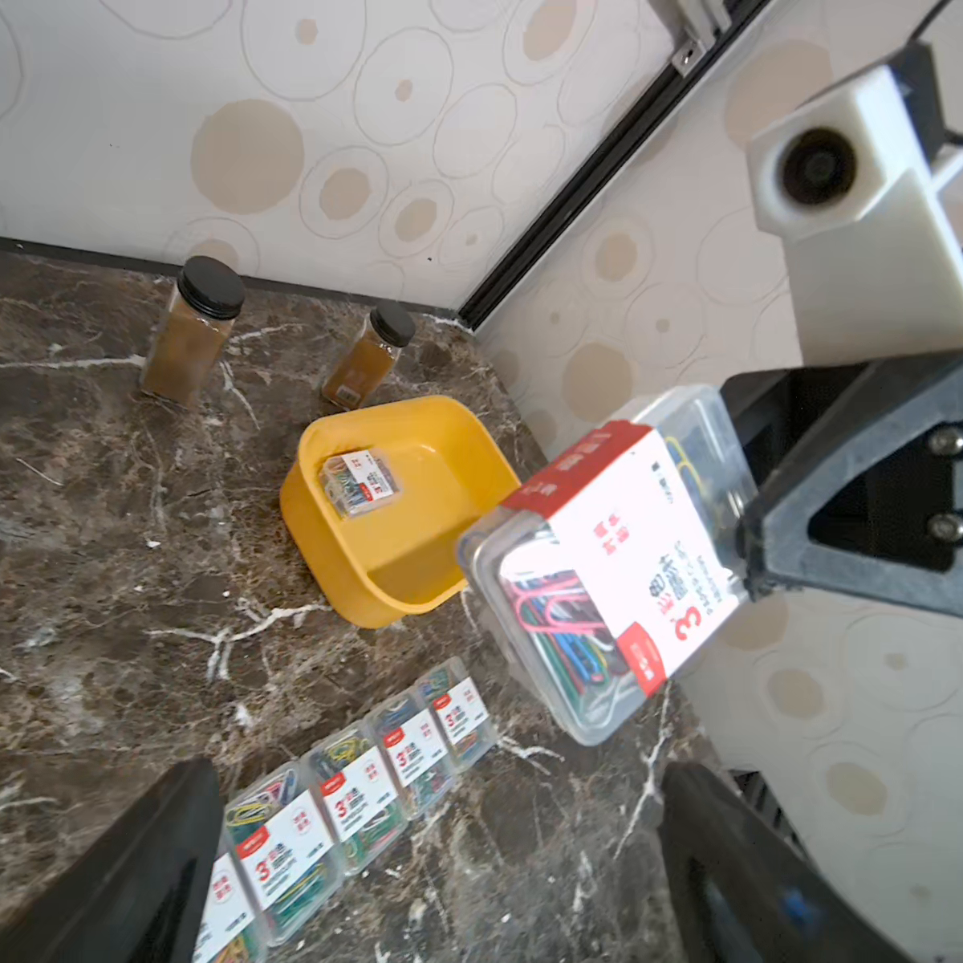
(1) Is the yellow box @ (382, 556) within a radius of 10 inches around the gripper fingertips? Yes or no?
Solution: No
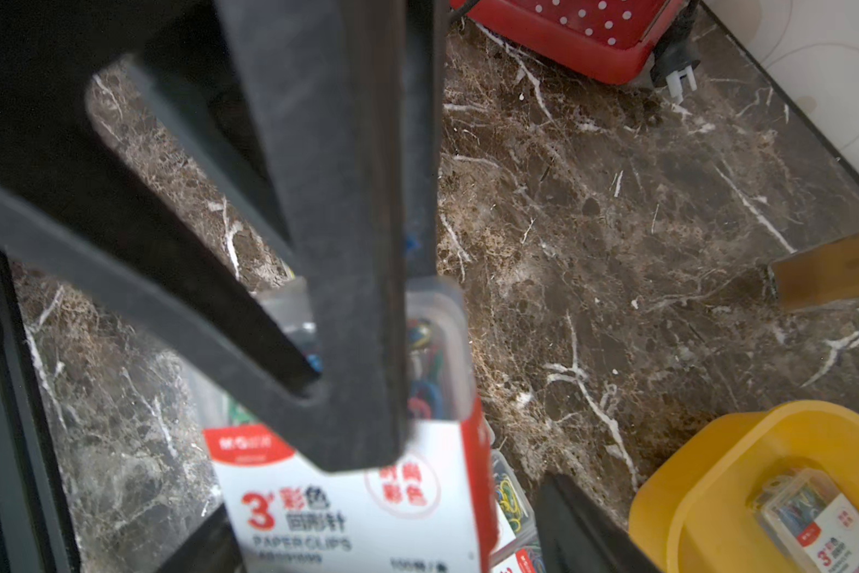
(2) Is the red dotted toaster within a radius of 8 inches around the gripper fingertips? Yes or no?
Solution: No
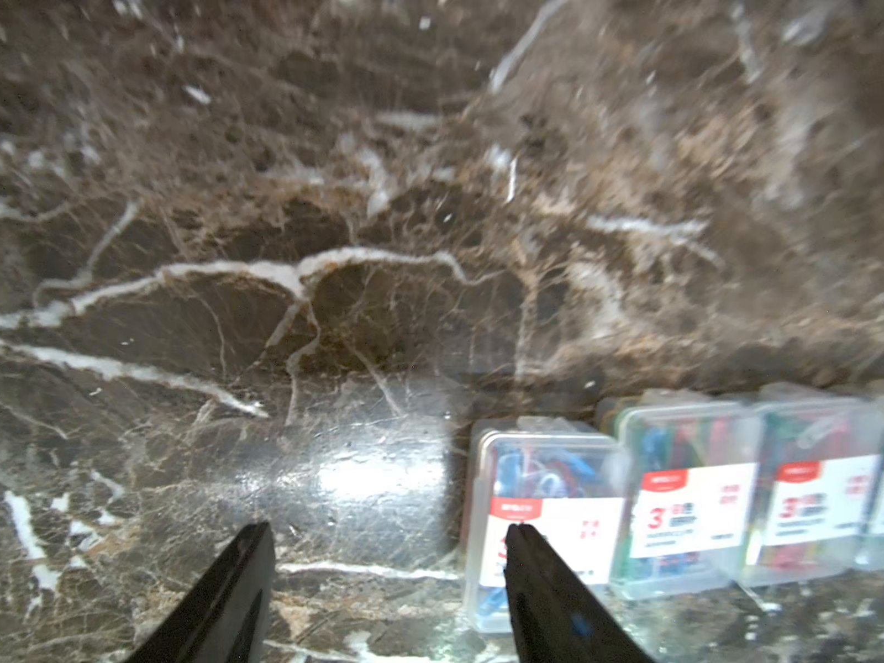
(3) Is the box @ (820, 454) within a radius of 3 inches around the gripper fingertips? Yes or no?
Solution: No
